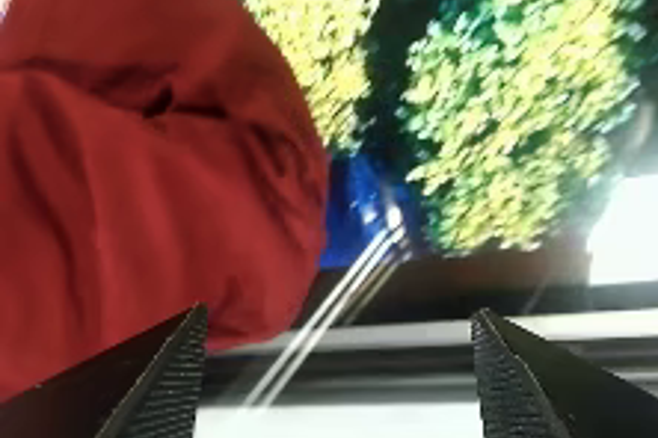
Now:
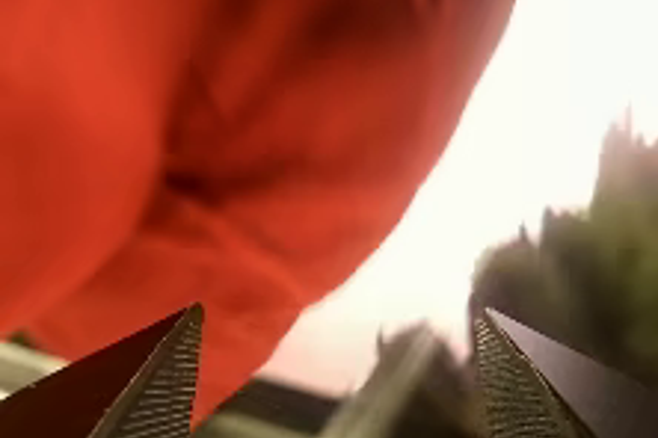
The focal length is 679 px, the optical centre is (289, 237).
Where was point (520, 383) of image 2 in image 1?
on the gripper
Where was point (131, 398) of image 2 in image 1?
on the gripper
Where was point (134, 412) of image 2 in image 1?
on the gripper
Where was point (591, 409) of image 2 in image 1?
on the gripper
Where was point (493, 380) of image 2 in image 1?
on the gripper
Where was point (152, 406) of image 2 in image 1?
on the gripper
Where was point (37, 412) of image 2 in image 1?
on the gripper
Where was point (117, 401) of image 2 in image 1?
on the gripper
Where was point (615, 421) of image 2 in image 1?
on the gripper
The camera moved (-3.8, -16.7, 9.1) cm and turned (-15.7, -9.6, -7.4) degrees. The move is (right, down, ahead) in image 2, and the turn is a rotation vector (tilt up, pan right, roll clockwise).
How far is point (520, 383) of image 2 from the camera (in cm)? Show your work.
Same point in image 1: it moves with the camera, so can't triangulate
Depth by eye ≈ 13.7 cm
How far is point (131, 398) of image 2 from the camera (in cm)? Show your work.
Same point in image 1: it moves with the camera, so can't triangulate
Depth by eye ≈ 12.3 cm
